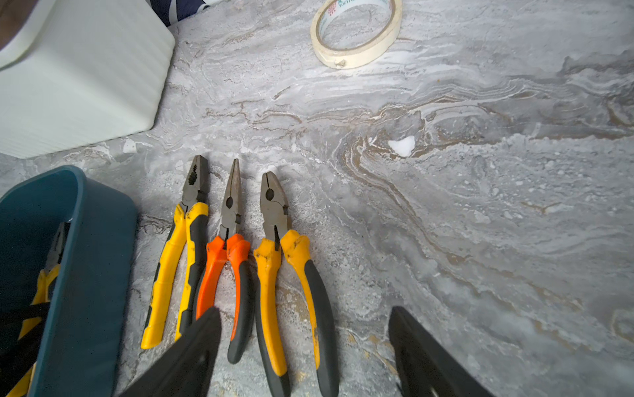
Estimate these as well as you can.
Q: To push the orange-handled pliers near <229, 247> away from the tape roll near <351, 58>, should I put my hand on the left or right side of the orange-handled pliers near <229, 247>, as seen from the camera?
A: Right
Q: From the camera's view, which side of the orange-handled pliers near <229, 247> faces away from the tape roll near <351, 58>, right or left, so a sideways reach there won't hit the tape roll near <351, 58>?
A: Left
